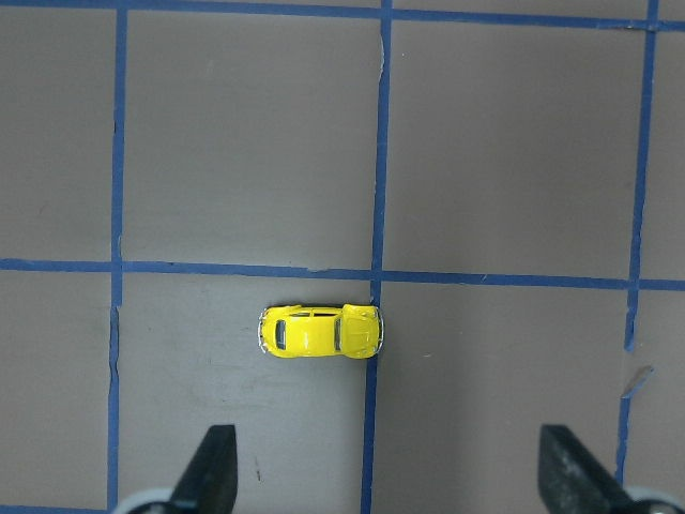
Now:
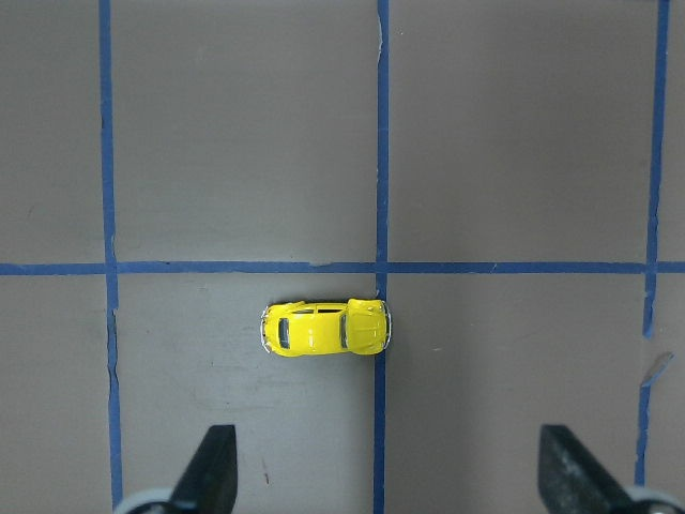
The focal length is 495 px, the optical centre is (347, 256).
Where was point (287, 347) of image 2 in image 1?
[283, 348]
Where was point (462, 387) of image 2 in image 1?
[450, 393]
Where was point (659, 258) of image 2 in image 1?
[642, 276]
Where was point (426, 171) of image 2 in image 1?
[422, 185]
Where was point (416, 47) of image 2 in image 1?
[416, 67]
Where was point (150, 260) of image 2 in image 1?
[154, 261]
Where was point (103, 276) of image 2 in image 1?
[108, 274]
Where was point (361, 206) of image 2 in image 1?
[359, 215]
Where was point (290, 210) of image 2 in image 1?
[291, 217]
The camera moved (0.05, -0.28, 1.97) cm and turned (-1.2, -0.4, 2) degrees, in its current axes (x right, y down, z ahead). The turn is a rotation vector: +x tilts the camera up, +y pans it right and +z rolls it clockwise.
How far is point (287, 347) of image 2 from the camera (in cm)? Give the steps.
Same point in image 1: (283, 348)
Lens distortion: small
Without the rotation = (283, 348) rotated by (1.2, 0.4, -2) degrees = (290, 339)
Disparity in y = 339 - 347 = -8 px, too small to triangulate
Estimated depth ≈ 41.6 cm
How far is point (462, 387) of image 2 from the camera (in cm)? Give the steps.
Same point in image 1: (450, 393)
Lens distortion: small
Without the rotation = (450, 393) rotated by (1.2, 0.4, -2) degrees = (458, 378)
Disparity in y = 378 - 387 = -9 px, too small to triangulate
Estimated depth ≈ 45.0 cm
